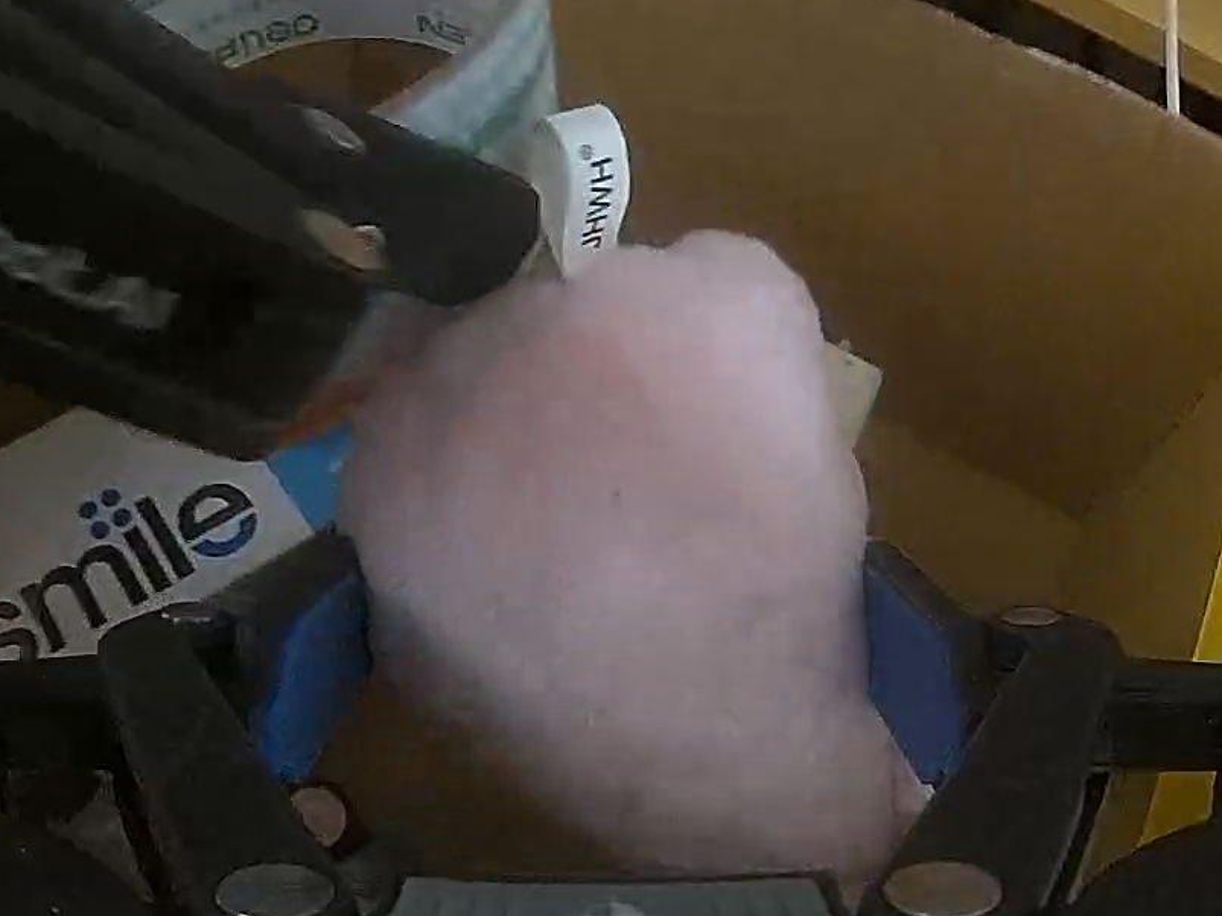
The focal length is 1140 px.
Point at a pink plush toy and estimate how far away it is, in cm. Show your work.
Position in the image: (606, 498)
Opposite edges: (371, 630), (863, 540)
Size in the image = √((863 − 371)² + (630 − 540)²) = 500 px
Actual size ≈ 5.8 cm
Depth = focal length × actual size ÷ size in the image = 1140 × 5.8 ÷ 500 = 13.2 cm
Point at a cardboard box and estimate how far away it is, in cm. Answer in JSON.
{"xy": [1096, 305], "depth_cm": 22.6}
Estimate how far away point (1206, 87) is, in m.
0.37
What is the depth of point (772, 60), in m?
0.23
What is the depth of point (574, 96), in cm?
26.9
